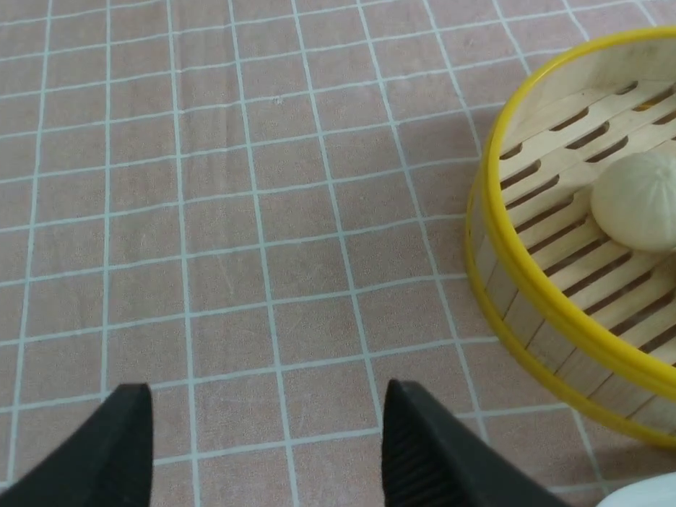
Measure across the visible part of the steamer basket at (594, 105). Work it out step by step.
True span ~ 20.5 cm
Edge pixels: (585, 44), (585, 414)
Span in the image = 414 - 44 = 370 px
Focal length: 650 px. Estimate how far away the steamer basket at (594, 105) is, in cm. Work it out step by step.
Depth = focal length * true span / span in the image = 650 * 20.5 / 370 = 36.0 cm
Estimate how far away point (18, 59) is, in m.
0.502
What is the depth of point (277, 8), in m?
0.502
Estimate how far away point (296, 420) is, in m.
0.339
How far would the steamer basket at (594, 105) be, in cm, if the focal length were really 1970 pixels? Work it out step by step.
Depth = focal length * true span / span in the image = 1970 * 20.5 / 370 = 109.1 cm
